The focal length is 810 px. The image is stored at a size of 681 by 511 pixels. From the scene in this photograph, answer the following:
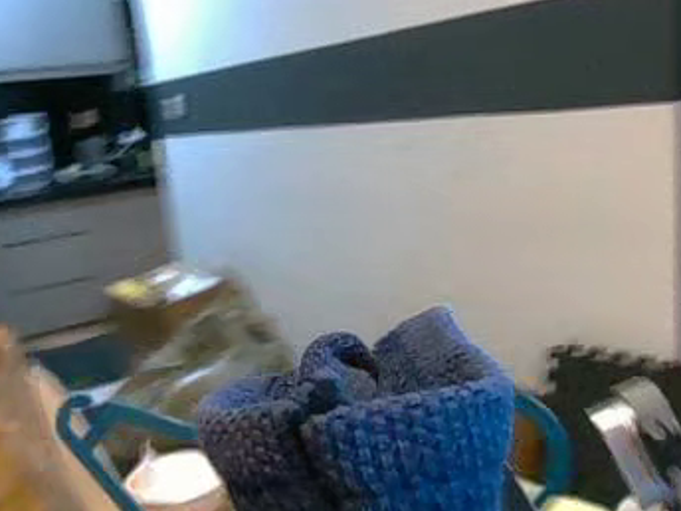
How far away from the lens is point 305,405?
67mm

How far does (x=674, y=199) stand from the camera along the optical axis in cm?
93.1

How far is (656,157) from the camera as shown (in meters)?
0.94

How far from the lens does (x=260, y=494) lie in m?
0.06

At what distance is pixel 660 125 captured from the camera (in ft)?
3.04

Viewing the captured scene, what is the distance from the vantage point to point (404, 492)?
0.06m

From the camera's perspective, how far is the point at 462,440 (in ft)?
0.21

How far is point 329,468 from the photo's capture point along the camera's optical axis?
6.2cm

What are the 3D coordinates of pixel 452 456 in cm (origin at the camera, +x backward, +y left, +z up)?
(-6.3, -0.9, -1.6)

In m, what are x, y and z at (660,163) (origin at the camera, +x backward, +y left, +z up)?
(-0.939, -0.370, 0.106)

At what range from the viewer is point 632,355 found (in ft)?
3.31
